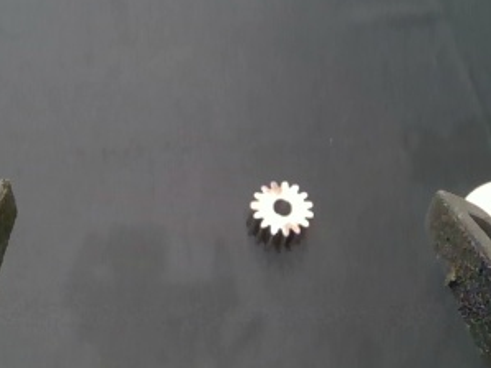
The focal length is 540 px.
Can you tell whether the smaller gear at pixel (281, 206) is broader than 0.021 m?
A: Yes
B: No
=> A
Along the viewing direction, how far away is the smaller gear at pixel (281, 206)?
A: 0.31 m
B: 0.63 m
C: 0.44 m
=> C
